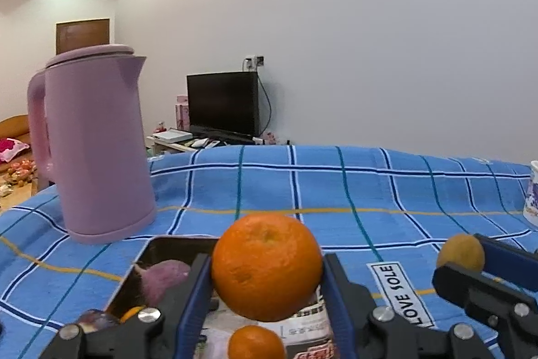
Which side of the pink kettle, left or right in the image, would need padding to protect it from a sideways knock against the orange at (265, 262)?
right
In a swap of the pink kettle and the orange at (265, 262), is the pink kettle's trip across the image toward the left or right?
right
If both were the same real size, which would look bigger in the photo: the television or the pink kettle?
the pink kettle
In 'the pink kettle is ___ the camera than the television', which phrase, farther from or closer to, would make the sentence right?
closer to
